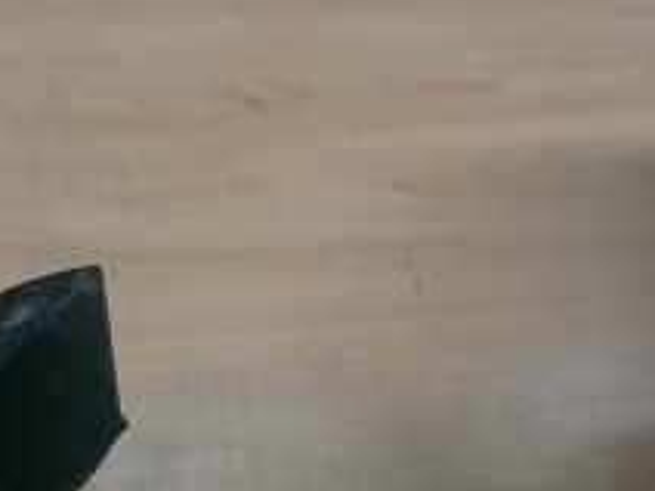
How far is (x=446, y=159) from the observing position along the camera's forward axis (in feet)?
0.729

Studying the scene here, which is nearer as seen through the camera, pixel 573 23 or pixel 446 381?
pixel 446 381

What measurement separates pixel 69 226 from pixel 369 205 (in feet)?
0.277

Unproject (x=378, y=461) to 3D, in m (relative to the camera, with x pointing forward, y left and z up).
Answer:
(0.148, -0.012, -0.049)

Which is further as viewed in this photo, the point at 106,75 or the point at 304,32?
the point at 304,32

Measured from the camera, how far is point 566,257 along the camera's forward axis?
0.196 m

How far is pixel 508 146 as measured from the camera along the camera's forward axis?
23.0 centimetres

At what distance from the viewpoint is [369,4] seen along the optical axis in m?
0.287

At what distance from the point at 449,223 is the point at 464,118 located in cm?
5.5

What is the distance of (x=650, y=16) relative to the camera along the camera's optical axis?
30.7 centimetres

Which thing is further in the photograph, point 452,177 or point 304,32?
point 304,32

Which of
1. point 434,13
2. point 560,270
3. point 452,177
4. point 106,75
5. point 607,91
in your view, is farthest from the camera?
point 434,13

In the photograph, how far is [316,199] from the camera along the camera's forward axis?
20.4 centimetres

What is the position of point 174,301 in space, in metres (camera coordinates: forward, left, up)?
(0.174, 0.038, -0.014)

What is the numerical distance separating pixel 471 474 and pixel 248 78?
0.516ft

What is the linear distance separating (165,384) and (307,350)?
0.034 metres

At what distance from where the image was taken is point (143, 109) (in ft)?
0.741

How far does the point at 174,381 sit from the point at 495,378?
7.8 cm

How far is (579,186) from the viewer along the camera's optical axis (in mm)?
219

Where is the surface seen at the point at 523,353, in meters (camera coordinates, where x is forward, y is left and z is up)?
(0.171, -0.052, -0.028)

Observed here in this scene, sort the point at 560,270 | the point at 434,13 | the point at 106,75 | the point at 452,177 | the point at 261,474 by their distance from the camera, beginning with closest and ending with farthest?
1. the point at 261,474
2. the point at 560,270
3. the point at 452,177
4. the point at 106,75
5. the point at 434,13

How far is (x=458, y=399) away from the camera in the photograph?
0.526 feet

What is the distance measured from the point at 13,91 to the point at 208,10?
0.082 meters
